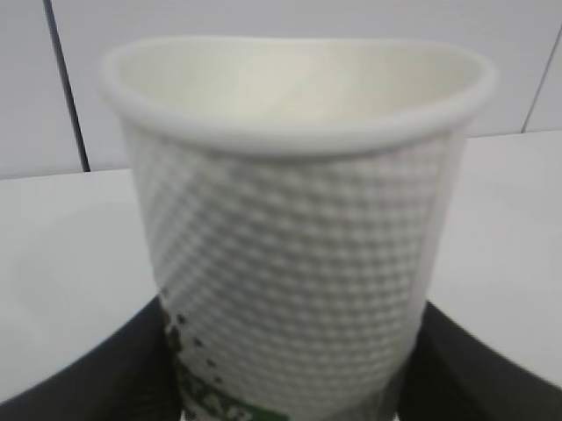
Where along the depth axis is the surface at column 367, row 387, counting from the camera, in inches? 3.2 inches
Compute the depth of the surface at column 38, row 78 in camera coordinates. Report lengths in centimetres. 28.5 centimetres
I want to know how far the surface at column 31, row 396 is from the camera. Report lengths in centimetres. 6.7 centimetres
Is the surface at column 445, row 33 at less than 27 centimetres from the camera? Nope
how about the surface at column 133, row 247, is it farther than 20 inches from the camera Nope
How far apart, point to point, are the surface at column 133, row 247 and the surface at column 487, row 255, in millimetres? 214 millimetres
